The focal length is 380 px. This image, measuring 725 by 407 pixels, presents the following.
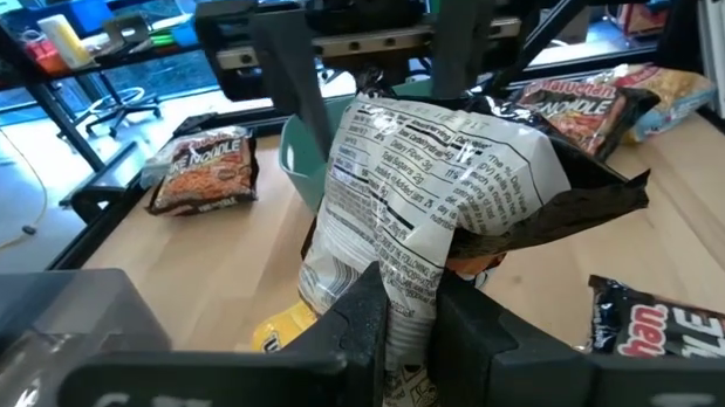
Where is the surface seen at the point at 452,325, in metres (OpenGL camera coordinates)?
(0.018, -0.024, -0.074)

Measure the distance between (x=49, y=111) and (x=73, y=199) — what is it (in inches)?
105.18

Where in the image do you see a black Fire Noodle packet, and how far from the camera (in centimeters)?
(435, 180), 10.7 centimeters

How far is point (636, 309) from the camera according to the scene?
0.189 m

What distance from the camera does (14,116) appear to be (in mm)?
3558

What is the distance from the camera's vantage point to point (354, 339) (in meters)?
0.062

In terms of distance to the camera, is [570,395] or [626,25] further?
[626,25]

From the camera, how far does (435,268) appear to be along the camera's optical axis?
0.306 ft

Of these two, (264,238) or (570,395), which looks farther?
(264,238)

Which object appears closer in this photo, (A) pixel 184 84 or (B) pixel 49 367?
(B) pixel 49 367

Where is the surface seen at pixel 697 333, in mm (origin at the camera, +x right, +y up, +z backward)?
(162, -63, -179)

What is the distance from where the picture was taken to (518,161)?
3.78 inches

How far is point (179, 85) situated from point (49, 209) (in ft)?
5.316

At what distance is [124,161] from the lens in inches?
112.00

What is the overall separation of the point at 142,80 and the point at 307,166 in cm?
383.9

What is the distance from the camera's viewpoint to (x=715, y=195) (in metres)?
0.326

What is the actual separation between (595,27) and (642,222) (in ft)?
9.276

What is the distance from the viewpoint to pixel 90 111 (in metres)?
3.401
